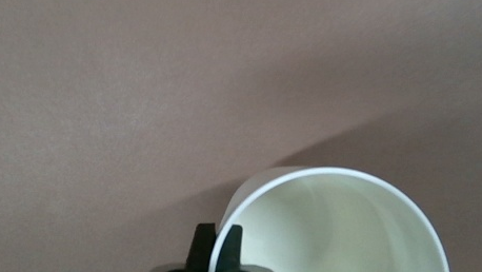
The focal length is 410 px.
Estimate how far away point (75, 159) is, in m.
0.237
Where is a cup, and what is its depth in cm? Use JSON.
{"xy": [335, 226], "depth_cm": 20.0}
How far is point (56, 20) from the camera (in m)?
0.235
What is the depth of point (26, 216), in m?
0.240
